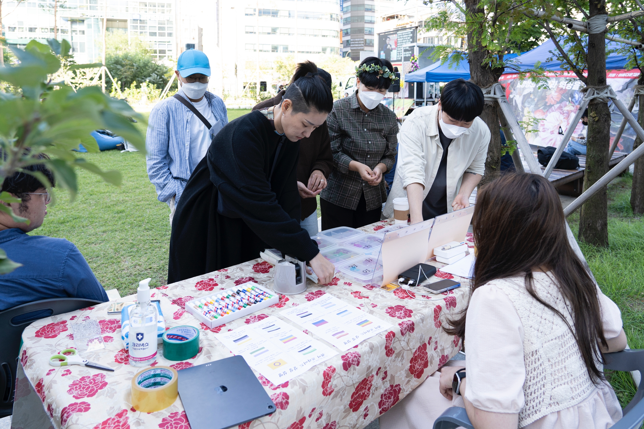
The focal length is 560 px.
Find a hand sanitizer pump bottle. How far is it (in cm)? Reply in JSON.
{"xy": [143, 328], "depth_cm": 130.5}
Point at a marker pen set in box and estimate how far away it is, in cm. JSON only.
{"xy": [230, 301], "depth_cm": 160.9}
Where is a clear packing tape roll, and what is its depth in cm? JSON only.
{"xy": [154, 389], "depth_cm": 117.2}
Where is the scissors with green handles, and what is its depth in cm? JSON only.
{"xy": [73, 360], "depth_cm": 132.1}
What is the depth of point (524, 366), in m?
1.199
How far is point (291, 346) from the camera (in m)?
1.413
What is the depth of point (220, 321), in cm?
151.7
